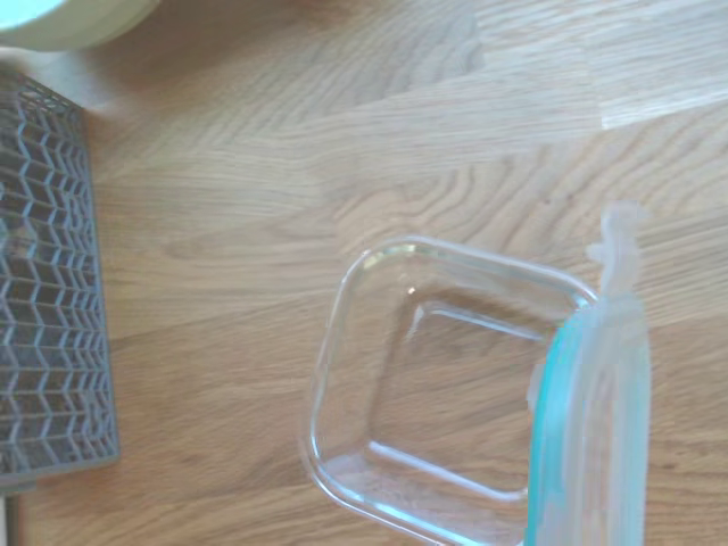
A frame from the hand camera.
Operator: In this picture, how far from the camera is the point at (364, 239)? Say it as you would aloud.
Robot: thirty-eight centimetres
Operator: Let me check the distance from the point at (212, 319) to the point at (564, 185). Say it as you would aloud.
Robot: twenty-one centimetres
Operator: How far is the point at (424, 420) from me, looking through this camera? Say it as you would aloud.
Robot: thirty-six centimetres
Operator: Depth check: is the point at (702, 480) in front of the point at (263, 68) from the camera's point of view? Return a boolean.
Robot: true
